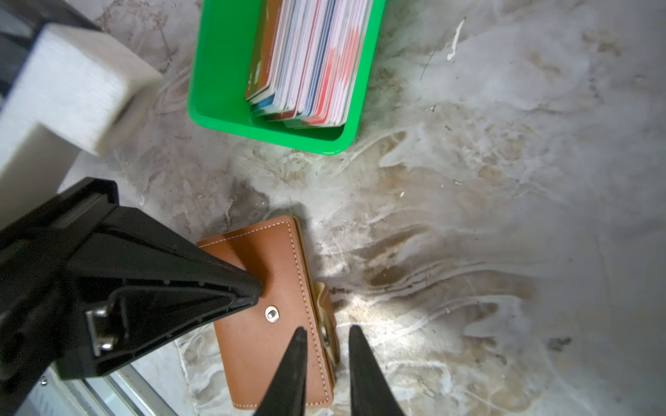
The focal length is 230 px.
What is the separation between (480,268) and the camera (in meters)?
0.118

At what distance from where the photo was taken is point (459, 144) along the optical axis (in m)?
0.120

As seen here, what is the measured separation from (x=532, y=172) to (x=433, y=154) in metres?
0.044

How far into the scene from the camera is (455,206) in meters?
0.121

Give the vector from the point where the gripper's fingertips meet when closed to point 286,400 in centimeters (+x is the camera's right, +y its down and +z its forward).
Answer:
(-1.0, -0.3, -3.4)

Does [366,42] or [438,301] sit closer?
[366,42]

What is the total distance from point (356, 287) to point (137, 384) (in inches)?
9.05

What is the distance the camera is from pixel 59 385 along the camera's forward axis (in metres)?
0.246

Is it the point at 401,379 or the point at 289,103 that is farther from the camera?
the point at 401,379

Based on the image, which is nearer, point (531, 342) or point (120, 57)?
point (120, 57)

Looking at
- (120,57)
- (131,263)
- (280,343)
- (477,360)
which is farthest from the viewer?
(280,343)

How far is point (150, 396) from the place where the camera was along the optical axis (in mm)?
206

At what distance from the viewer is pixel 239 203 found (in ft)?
0.545

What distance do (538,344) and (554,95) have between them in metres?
0.109

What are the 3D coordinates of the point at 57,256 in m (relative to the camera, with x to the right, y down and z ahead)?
(-0.101, 0.017, 0.087)

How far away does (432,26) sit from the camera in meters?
0.122

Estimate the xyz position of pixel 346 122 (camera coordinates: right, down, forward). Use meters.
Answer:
(0.008, -0.033, 0.098)

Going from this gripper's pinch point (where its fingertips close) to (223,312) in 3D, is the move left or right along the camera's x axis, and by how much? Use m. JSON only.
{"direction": "left", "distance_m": 0.059}

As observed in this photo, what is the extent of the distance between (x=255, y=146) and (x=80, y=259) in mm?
102

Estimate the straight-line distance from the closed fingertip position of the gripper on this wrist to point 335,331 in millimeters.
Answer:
55

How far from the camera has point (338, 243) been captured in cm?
14.3

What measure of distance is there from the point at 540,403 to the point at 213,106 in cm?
22.0

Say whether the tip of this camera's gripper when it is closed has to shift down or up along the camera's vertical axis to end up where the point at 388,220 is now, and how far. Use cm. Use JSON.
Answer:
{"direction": "up", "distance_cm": 4.3}

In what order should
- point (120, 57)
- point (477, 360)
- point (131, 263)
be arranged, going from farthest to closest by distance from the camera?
point (477, 360) → point (131, 263) → point (120, 57)

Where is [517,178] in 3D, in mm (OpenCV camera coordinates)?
(91, -13, 112)

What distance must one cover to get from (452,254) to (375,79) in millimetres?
99

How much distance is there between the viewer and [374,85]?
13.3 cm
